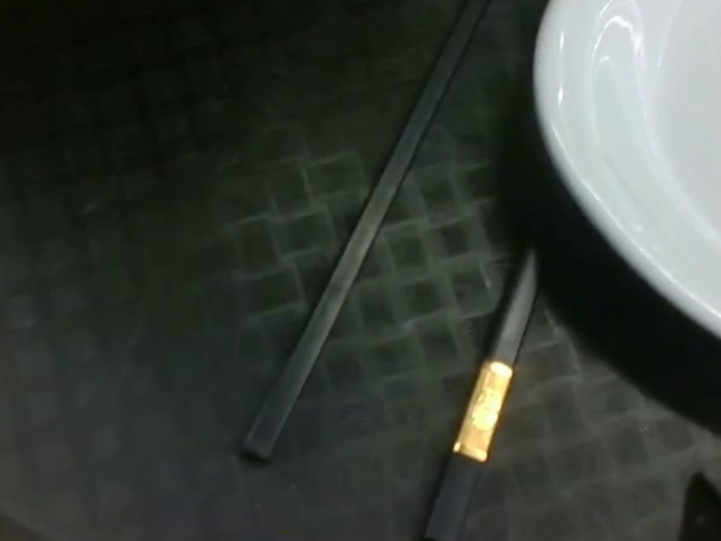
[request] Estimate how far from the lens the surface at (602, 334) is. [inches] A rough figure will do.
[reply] Roughly 9 inches from the viewpoint.
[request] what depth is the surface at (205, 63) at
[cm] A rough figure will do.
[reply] Maybe 26 centimeters.
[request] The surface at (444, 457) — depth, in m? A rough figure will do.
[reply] 0.23 meters from the camera.
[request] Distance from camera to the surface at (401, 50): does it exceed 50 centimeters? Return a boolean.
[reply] false
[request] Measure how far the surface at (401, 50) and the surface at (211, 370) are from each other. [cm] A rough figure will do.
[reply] It comes to 9 centimeters.
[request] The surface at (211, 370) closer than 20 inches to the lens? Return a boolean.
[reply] true
